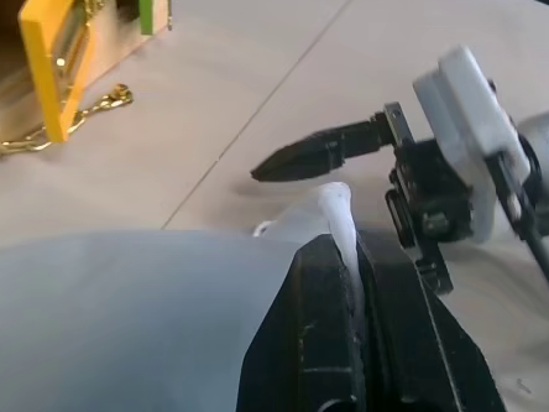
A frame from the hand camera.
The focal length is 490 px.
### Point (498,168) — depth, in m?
0.198 m.

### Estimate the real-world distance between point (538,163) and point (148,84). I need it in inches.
10.1 in.

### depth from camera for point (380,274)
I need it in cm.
7.3 cm.

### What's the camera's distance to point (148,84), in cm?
35.3 cm.

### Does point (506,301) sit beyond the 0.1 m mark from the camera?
Yes.

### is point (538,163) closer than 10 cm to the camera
No.

